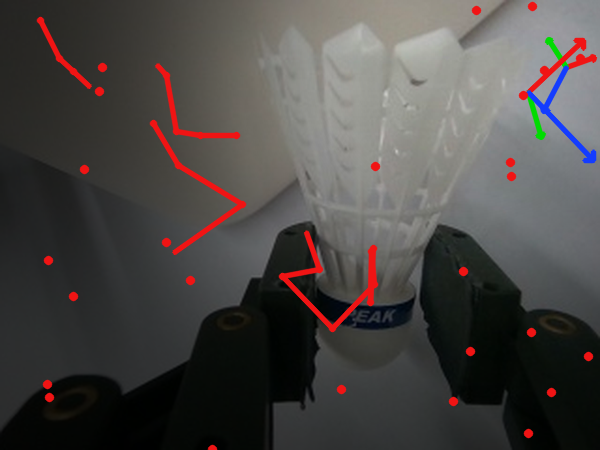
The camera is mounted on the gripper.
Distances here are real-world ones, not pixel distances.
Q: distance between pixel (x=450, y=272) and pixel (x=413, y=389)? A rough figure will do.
6 centimetres
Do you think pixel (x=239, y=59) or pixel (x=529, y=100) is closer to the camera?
Pixel (x=239, y=59)
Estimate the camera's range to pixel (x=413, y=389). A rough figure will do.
13 centimetres
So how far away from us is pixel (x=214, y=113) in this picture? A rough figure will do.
11 centimetres
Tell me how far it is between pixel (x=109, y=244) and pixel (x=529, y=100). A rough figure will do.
20 centimetres
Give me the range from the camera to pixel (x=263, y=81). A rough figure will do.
11 centimetres
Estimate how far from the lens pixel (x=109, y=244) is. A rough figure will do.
21 centimetres
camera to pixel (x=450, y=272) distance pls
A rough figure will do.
8 centimetres
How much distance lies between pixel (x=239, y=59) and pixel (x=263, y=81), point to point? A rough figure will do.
1 centimetre
